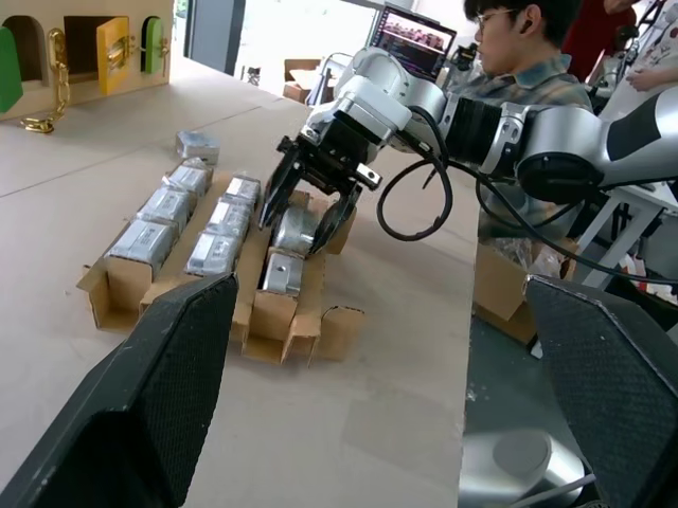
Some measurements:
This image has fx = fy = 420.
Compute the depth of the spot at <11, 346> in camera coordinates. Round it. Estimated at 22 cm.
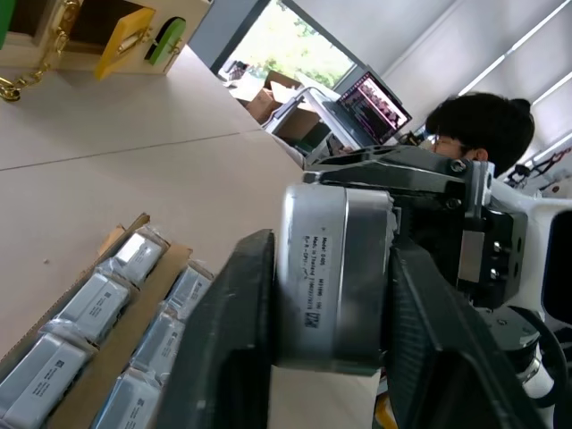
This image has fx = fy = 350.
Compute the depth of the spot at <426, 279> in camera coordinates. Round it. Estimated at 7 cm.
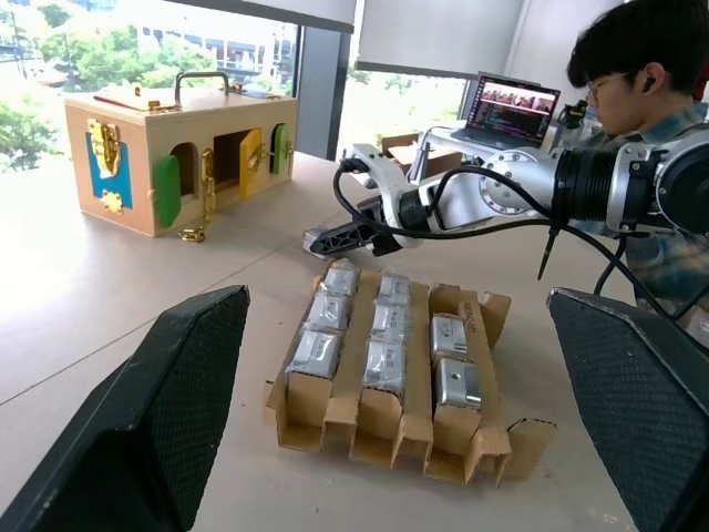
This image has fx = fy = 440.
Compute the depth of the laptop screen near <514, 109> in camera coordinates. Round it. Estimated at 150 cm.
